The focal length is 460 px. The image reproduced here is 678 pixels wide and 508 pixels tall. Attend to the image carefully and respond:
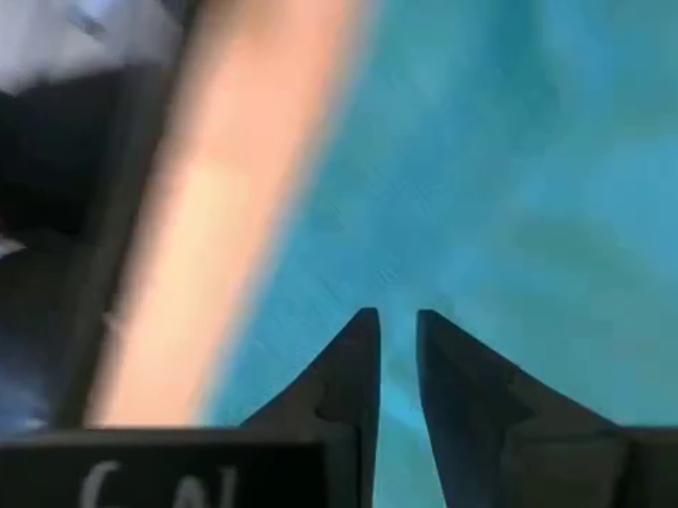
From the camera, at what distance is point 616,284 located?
13.8 cm

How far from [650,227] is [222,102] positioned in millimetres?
188

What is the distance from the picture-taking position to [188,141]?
0.744ft

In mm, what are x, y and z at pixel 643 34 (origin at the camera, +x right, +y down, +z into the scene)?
(106, -76, 152)

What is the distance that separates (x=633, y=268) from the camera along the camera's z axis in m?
0.137

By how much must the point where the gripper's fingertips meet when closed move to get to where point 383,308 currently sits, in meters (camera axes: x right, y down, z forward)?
(-0.001, 0.001, 0.059)

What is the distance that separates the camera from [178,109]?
0.235 metres

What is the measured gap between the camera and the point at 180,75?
9.47 inches

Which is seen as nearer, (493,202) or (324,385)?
(324,385)

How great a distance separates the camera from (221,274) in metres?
0.200

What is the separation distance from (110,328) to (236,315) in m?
0.070

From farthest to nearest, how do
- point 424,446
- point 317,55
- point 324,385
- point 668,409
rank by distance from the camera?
1. point 317,55
2. point 424,446
3. point 668,409
4. point 324,385

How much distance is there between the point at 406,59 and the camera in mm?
188

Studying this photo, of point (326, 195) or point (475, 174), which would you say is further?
point (326, 195)

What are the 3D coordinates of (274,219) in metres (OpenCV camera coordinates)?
(-0.027, -0.015, 0.196)

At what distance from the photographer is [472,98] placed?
172 millimetres

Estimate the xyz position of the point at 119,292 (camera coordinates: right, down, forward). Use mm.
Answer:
(-103, 18, 222)

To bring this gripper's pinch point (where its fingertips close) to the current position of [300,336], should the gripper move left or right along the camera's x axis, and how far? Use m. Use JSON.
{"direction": "left", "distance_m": 0.032}

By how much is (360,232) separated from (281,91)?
0.081m

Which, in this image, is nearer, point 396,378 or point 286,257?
point 396,378

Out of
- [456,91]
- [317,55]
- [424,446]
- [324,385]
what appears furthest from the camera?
[317,55]

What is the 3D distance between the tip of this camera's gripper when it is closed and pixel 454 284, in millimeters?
56

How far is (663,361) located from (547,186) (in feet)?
0.213

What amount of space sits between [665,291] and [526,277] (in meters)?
0.041

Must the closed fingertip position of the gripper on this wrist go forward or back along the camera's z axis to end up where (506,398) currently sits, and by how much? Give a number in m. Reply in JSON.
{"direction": "back", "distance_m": 0.047}

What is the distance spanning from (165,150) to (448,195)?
0.474 ft

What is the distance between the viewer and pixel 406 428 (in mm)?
153
